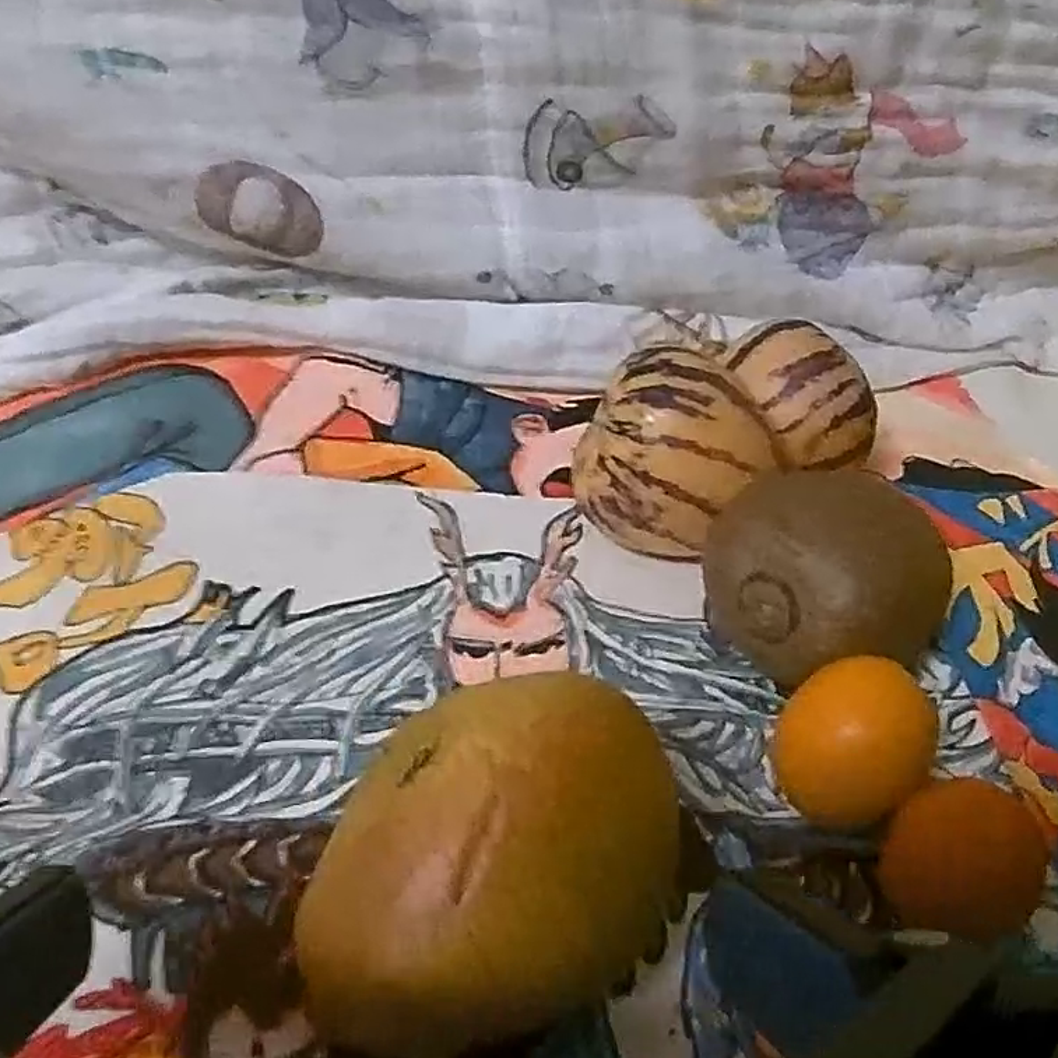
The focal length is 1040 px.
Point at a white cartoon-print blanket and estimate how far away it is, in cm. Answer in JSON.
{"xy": [250, 9], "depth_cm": 24.9}
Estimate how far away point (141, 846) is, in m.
0.19
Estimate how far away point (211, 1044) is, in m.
0.16
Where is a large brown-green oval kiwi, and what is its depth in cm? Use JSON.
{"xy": [488, 861], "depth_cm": 14.4}
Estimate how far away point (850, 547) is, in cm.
20.6
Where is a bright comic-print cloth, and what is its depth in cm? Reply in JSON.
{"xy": [250, 554], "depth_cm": 25.5}
